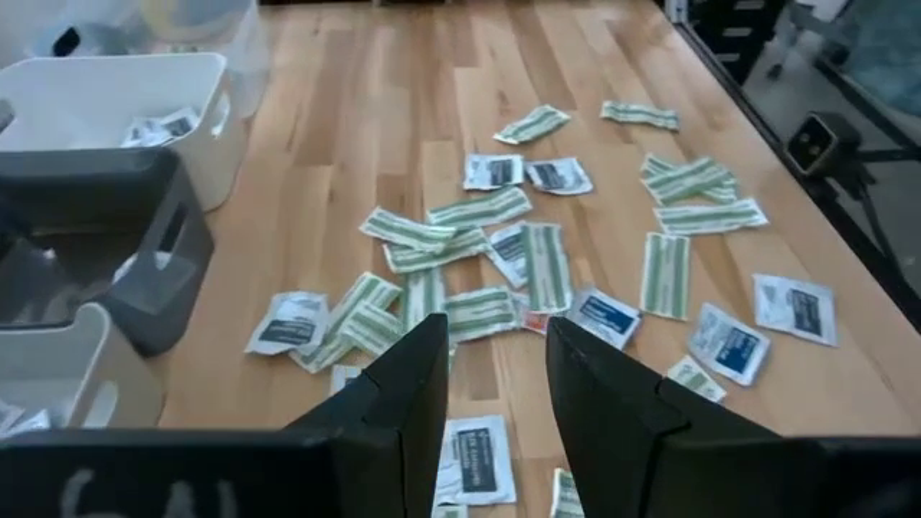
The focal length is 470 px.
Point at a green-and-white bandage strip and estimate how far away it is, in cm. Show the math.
Location: (484, 210)
Edges: (437, 224), (527, 198)
Size in the image = √((527 − 437)² + (224 − 198)²) = 94 px
Physical size ≈ 8.5 cm
Distance from the camera = focal length × physical size ÷ size in the image = 470 × 8.5 ÷ 94 = 42.5 cm
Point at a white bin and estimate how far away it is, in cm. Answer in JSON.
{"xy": [75, 98], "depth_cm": 44.6}
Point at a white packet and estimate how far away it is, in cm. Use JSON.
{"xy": [727, 346], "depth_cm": 33.0}
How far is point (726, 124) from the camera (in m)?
0.499
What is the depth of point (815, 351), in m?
0.328
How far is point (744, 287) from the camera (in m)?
0.363
